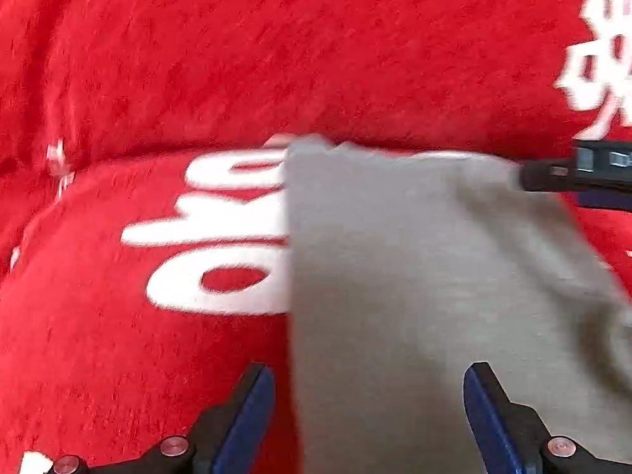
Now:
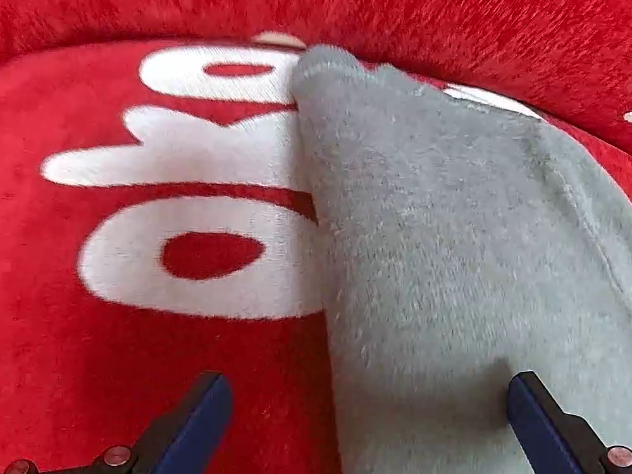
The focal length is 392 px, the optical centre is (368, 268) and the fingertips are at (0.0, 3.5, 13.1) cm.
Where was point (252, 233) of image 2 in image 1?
[262, 264]
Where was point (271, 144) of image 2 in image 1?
[276, 211]
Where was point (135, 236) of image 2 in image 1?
[183, 271]
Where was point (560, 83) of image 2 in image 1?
[501, 126]
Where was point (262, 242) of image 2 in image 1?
[269, 269]
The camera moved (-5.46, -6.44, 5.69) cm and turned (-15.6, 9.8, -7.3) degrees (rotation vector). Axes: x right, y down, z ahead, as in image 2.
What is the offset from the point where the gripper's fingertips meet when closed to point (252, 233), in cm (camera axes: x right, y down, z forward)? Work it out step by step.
Same point in image 1: (262, 264)
Lens distortion: small
Without the rotation = (262, 264) rotated by (15.6, -9.8, 7.3) degrees = (187, 130)
Parallax in y = 130 − 233 = -103 px
Pixels from centre = 130 − 268 = -138 px
Depth = (focal length × move down − pixels from centre × move ahead) / parallax = (392 × (-6.44) − (-138) × 5.69) / (-103) = (-2524.48 − (-785.22)) / (-103) = -1739.26 / (-103) = 16.9 cm
Right of the camera ≈ -5.2 cm
Down from the camera ≈ -1.6 cm
Offset = (right, down, depth) − fingertips = (-5.2, -1.6, 16.9) − (0.0, 3.5, 13.1) = (-5.2, -5.1, 3.8) cm
Is that point where the fingertips would close? no
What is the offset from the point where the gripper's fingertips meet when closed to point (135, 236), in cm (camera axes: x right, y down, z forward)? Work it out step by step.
Same point in image 1: (183, 271)
Lens distortion: large, but it has little effect on this depth
Without the rotation = (183, 271) rotated by (15.6, -9.8, 7.3) degrees = (90, 123)
Parallax in y = 123 − 236 = -113 px
Pixels from centre = 123 − 268 = -145 px
Depth = (focal length × move down − pixels from centre × move ahead) / parallax = (392 × (-6.44) − (-145) × 5.69) / (-113) = (-2524.48 − (-825.05)) / (-113) = -1699.43 / (-113) = 15.0 cm
Right of the camera ≈ -10.3 cm
Down from the camera ≈ -1.4 cm
Offset = (right, down, depth) − fingertips = (-10.3, -1.4, 15.0) − (0.0, 3.5, 13.1) = (-10.3, -4.9, 1.9) cm
Is that point where the fingertips would close? no
